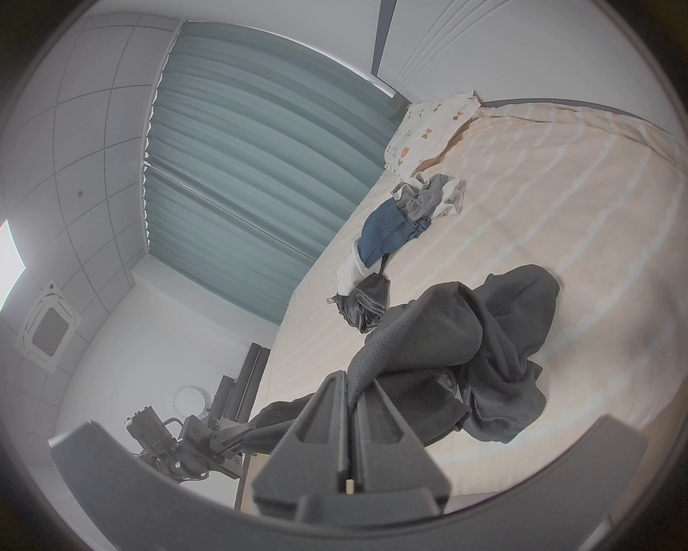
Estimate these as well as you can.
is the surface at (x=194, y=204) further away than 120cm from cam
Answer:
Yes
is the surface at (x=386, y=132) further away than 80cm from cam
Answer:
Yes
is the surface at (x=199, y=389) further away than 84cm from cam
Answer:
Yes
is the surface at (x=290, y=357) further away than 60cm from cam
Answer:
Yes
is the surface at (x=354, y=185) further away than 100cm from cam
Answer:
Yes
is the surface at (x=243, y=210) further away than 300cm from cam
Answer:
No
